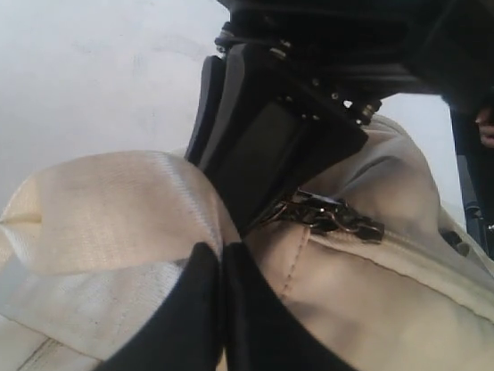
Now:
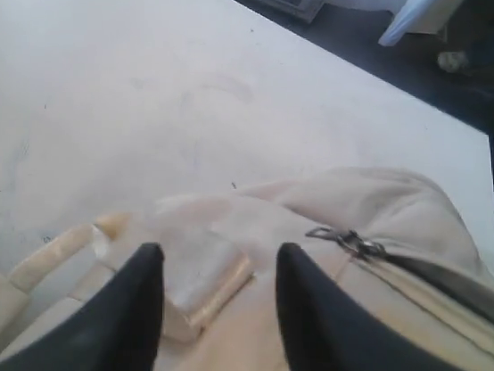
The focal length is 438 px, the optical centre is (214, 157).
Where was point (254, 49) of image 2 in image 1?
[207, 7]
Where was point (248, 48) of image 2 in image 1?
[200, 7]
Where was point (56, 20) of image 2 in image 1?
out of view
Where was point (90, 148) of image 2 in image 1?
[37, 121]
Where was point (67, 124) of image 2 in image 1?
[9, 97]
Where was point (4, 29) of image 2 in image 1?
out of view
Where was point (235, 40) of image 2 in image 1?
out of view
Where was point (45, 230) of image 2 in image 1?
out of view
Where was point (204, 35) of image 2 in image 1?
out of view
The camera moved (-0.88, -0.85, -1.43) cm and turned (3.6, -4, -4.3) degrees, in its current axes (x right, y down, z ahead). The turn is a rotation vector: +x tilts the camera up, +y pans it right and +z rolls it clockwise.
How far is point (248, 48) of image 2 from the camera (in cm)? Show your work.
Same point in image 1: (200, 7)
Lens distortion: small
With the camera's turn undone = (200, 7) rotated by (-3.6, 4, 4.3) degrees = (241, 38)
Shift in y = 38 - 48 = -10 px
Pixels from centre = 38 - 157 = -119 px
Depth = (focal length · move down - pixels from centre · move ahead) / shift = (438 · (-0.85) - (-119) · (-1.43)) / (-10) = (-372.3 - 170.17) / (-10) = -542.47 / (-10) = 54.2 cm
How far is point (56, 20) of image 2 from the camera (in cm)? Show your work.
Same point in image 1: out of view, so can't triangulate
Depth by eye ≈ 46.9 cm
